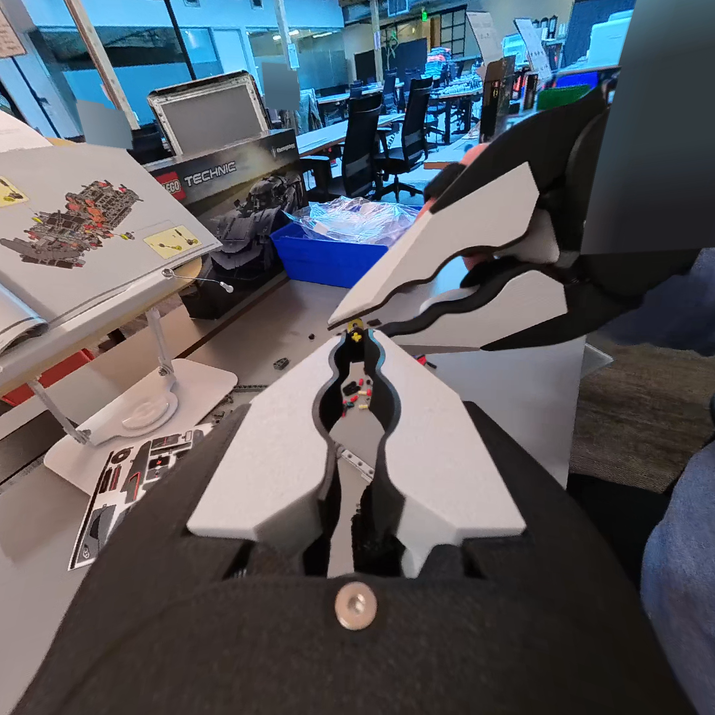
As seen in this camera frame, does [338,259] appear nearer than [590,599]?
No

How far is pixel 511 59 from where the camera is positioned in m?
1.61

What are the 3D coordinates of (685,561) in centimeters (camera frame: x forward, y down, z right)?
(24.4, 15.1, 24.3)

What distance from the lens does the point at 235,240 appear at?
67.9 cm

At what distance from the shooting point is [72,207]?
39.5cm

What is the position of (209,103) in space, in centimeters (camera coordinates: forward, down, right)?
(85.2, -61.4, -36.0)

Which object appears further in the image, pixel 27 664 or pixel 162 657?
pixel 27 664

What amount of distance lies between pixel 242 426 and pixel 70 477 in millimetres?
472

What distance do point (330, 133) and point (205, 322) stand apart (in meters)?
3.11

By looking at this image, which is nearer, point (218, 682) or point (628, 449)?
point (218, 682)

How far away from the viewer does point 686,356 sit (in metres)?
1.45

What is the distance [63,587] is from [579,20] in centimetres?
773.2

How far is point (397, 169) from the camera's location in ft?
10.45

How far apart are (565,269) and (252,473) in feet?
0.49

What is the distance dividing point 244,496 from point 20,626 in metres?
0.41

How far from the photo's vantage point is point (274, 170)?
0.73 m

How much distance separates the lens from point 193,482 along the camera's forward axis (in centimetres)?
7.1

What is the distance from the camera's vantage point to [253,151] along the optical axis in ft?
2.23

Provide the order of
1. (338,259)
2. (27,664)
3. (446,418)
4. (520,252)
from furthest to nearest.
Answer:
(338,259) → (27,664) → (520,252) → (446,418)

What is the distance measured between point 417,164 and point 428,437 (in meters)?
3.74

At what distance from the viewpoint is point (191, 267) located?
18.03 inches

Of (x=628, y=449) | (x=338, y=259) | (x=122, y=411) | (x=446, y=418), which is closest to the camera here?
(x=446, y=418)

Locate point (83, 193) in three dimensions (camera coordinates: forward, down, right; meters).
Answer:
(0.411, -0.193, -0.325)
